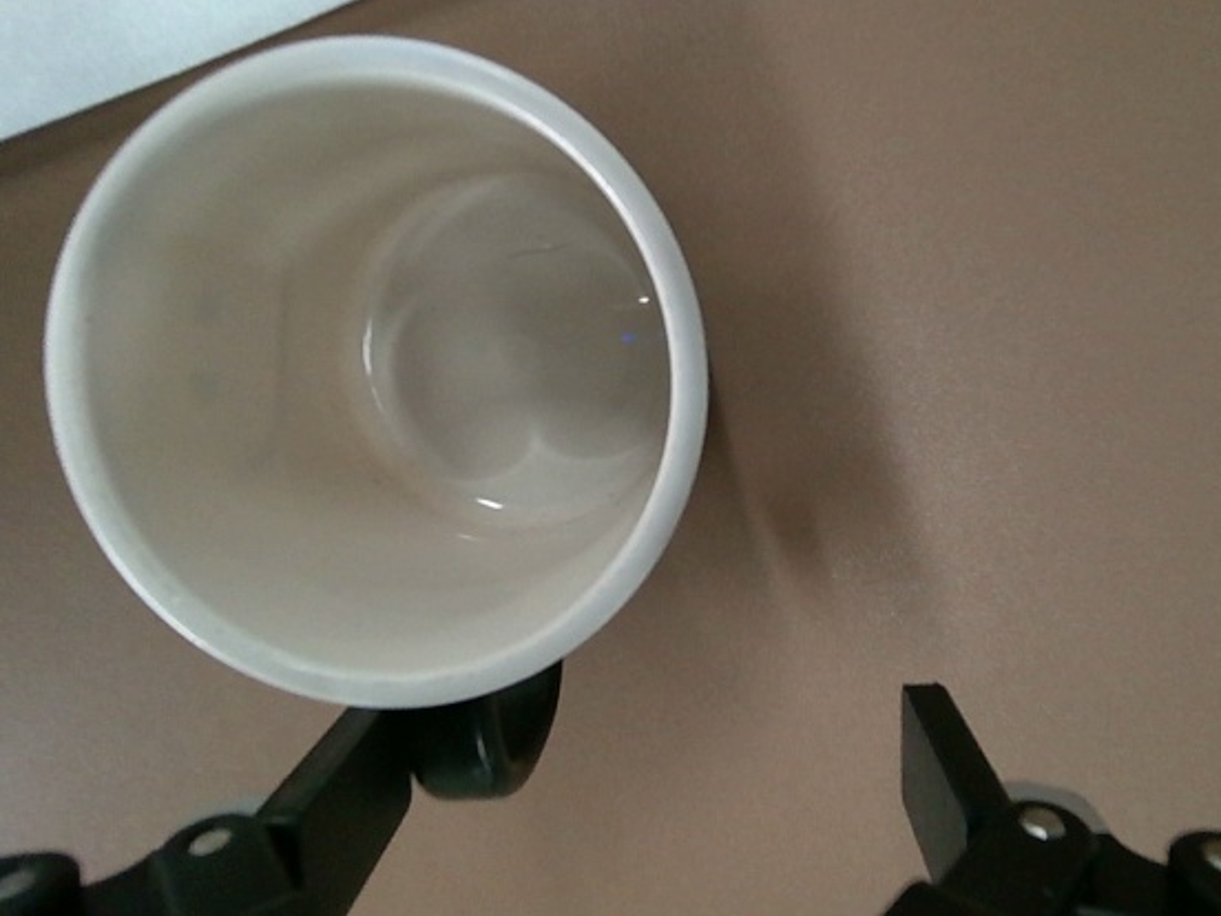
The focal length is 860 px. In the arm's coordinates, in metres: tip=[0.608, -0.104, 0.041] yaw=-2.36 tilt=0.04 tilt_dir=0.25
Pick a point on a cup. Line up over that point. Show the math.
Cup: pixel (377, 363)
Spot straight below the gripper: (672, 616)
Error right in the picture ≈ -0.070 m
Error up in the picture ≈ 0.063 m
Picture right, in the arm's axes = (cos(yaw), sin(yaw)) = (cos(-2.36), sin(-2.36)) = (-0.710, -0.704)
Picture up, in the arm's axes = (-sin(yaw), cos(yaw)) = (0.704, -0.710)
Move = error right · picture right + error up · picture up = -0.070 · (-0.710, -0.704) + 0.063 · (0.704, -0.710) = (0.094, 0.005) m
Goal = tip + move = (0.608, -0.104) + (0.094, 0.005) = (0.702, -0.099) m
Distance to move = √(0.094² + 0.005²) = 0.094 m
Lined up before the move (within 0.02 m)? 0.094 ≥ 0.02, so no
